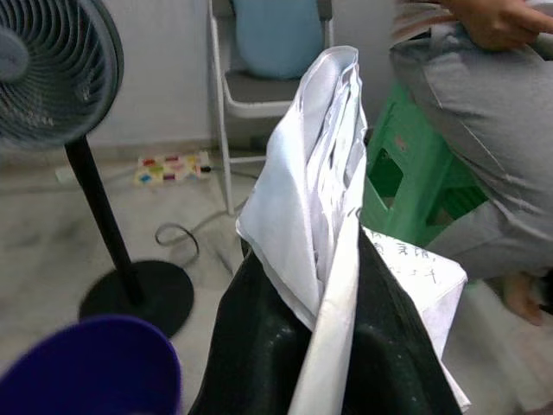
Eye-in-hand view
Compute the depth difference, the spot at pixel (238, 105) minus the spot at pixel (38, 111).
531 millimetres.
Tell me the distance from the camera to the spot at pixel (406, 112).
830 millimetres.
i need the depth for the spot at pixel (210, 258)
1064 millimetres.
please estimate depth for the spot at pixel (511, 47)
552 millimetres.
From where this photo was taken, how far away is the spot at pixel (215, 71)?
1163 millimetres.
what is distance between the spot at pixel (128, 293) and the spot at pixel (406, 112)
815 millimetres.
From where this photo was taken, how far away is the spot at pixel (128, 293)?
889 millimetres.
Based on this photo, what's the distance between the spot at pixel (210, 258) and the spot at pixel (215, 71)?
613 millimetres.
